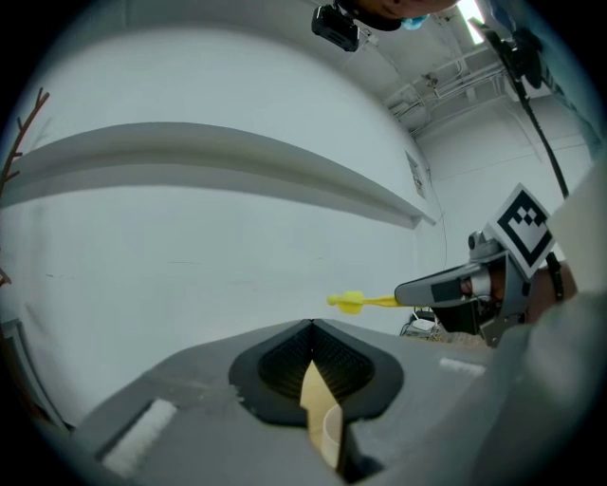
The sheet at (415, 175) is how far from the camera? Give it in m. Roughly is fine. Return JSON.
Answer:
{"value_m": 1.30}
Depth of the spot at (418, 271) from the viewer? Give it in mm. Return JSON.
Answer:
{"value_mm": 1323}
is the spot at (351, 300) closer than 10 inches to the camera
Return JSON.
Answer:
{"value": true}
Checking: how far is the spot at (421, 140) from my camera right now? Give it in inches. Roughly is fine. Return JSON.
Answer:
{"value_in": 62}
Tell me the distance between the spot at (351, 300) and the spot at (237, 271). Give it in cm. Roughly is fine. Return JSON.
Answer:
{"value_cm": 42}
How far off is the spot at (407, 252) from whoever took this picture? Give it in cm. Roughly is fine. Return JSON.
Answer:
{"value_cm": 119}
